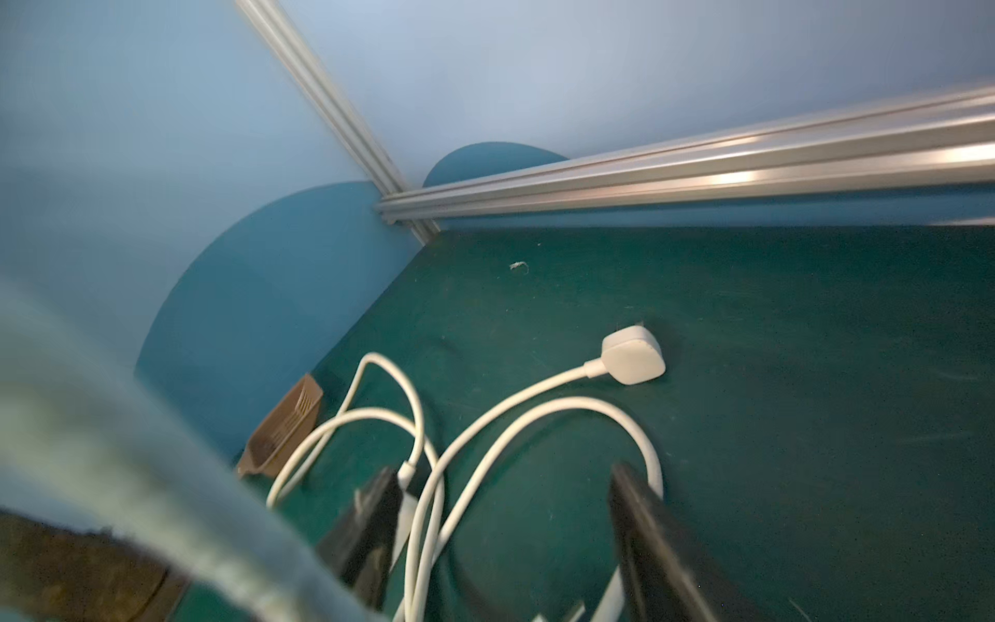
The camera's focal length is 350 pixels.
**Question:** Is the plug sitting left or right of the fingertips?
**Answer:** It's right for the plug.

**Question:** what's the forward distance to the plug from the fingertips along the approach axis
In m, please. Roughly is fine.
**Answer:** 0.13m forward.

